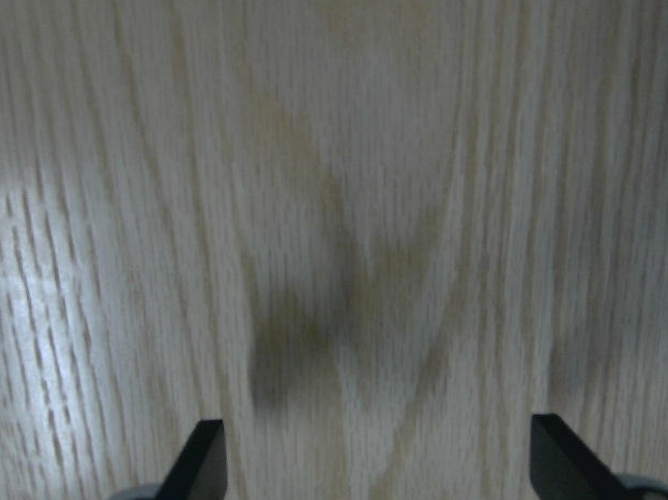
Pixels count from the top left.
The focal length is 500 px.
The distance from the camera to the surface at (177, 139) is 15.6 cm.
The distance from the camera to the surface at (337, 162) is 16.0 cm.
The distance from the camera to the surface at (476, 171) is 16.4 cm.
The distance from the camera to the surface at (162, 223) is 16.1 cm.
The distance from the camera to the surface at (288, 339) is 17.1 cm.
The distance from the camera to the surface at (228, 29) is 15.0 cm.
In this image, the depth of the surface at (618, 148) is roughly 16.4 cm.
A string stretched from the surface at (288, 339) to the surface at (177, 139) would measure 7.4 cm.
